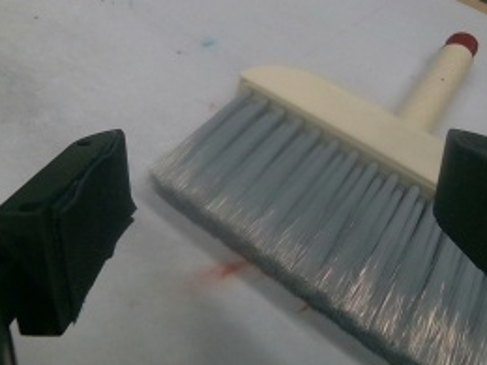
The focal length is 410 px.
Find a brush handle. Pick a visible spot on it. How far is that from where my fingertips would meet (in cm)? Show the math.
Where the fingertips would meet: at (282, 163), depth ≈ 11.2 cm
Brush handle: at (426, 105), depth ≈ 21.2 cm
Ahead = object depth − fingertip depth = 21.2 − 11.2 = 10.0 cm
Right of the fingertips ≈ 8.3 cm
Down from the fingertips ≈ -2.4 cm
Distance = √(ahead² + right² + down²) = √(10.0² + 8.3² + (-2.4)²) = 13.2 cm
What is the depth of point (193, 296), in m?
0.138
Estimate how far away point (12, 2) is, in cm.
24.1
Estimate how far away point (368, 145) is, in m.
0.176
